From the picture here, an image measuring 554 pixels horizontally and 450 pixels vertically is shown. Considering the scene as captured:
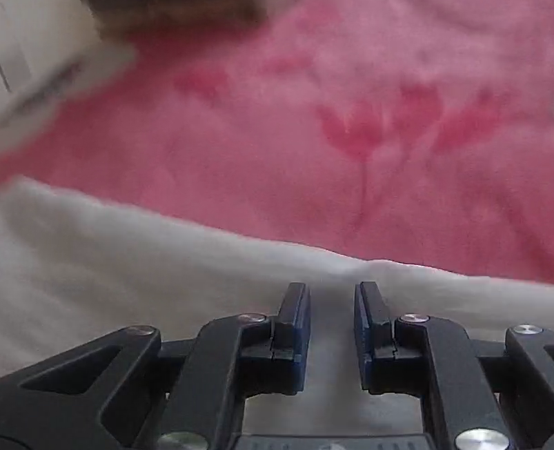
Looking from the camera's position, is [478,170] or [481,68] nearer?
[478,170]

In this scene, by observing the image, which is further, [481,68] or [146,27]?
[146,27]

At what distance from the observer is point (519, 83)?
0.36 metres

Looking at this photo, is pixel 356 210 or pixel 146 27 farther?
pixel 146 27

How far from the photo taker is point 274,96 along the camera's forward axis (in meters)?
0.43

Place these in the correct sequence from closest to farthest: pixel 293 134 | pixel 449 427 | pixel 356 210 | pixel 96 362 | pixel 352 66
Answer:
pixel 449 427 → pixel 96 362 → pixel 356 210 → pixel 293 134 → pixel 352 66

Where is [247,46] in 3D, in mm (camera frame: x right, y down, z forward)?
(-33, -182, 506)

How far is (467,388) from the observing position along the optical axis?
0.07 metres

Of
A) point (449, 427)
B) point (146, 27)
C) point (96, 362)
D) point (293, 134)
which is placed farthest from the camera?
point (146, 27)

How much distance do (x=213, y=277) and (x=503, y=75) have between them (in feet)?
0.99

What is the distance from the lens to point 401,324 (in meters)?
0.10

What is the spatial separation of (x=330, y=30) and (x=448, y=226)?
349mm

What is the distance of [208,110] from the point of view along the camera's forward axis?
1.411ft

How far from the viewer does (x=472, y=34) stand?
45.2 cm

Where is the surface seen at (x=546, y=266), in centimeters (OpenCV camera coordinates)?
(12.4, 2.2, 21.5)

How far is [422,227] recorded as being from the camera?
0.26m

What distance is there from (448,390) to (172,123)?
0.39 metres

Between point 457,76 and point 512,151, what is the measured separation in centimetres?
12.6

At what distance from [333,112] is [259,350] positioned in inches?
12.45

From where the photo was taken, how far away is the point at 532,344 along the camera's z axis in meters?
0.08

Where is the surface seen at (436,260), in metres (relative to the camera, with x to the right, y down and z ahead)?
(0.077, 0.018, 0.240)

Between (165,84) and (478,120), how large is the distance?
310 mm

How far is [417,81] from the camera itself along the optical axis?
39.9 centimetres
